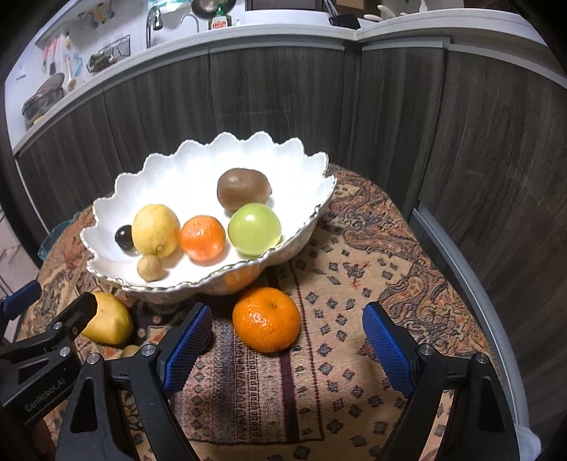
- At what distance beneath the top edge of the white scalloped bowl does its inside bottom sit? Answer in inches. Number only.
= 2.4
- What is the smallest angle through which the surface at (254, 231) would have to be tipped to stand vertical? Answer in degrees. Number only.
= 40
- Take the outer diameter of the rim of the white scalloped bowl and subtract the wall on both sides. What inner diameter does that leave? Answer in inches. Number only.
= 10.9
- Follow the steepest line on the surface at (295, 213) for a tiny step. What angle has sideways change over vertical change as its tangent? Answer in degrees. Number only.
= 47
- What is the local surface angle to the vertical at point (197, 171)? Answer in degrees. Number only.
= 44
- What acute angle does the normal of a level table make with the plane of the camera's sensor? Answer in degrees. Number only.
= 40
